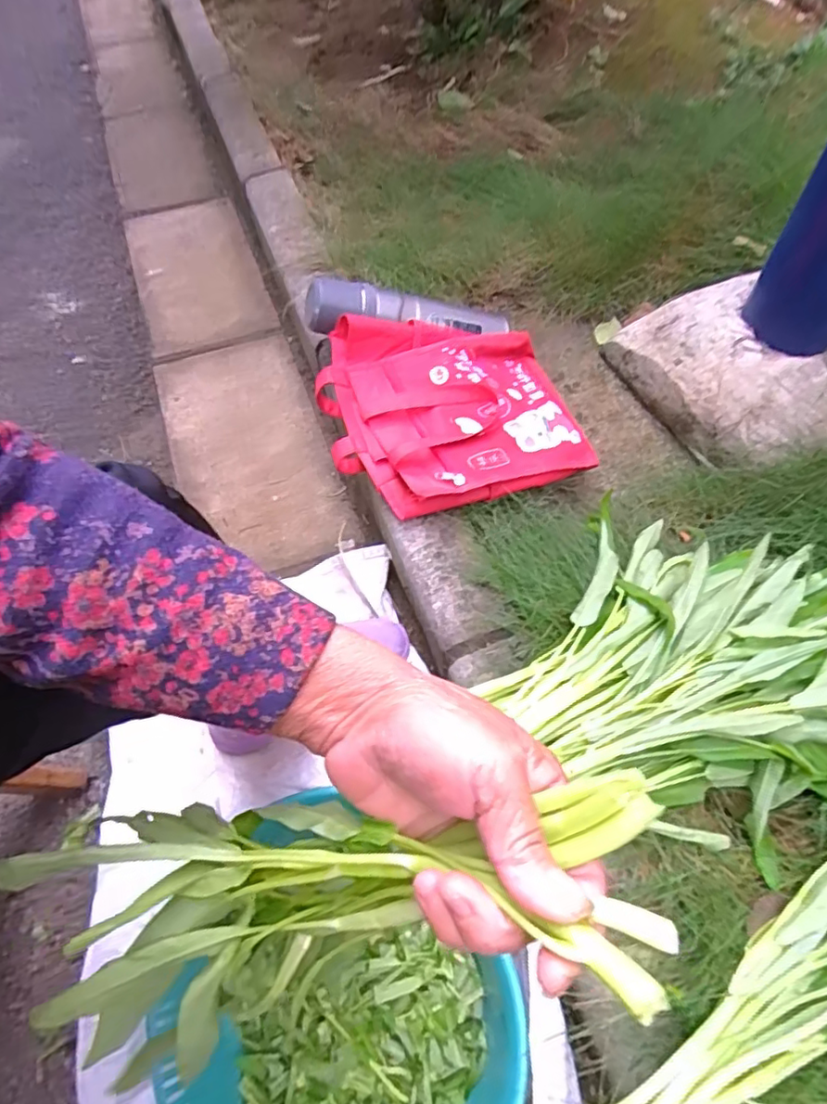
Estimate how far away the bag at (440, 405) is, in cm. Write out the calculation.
Edge pixels: (331, 452), (595, 452)
Physical size: about 32.7 cm
Size in pixels = 595 - 331 = 264 px
Focal length: about 590 px
Depth = focal length * physical size / size in pixels = 590 * 32.7 / 264 = 73.1 cm
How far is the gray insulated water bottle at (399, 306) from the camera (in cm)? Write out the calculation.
Edge pixels: (304, 319), (506, 319)
Physical size: about 27.5 cm
Size in pixels = 506 - 304 = 202 px
Depth = focal length * physical size / size in pixels = 590 * 27.5 / 202 = 80.3 cm
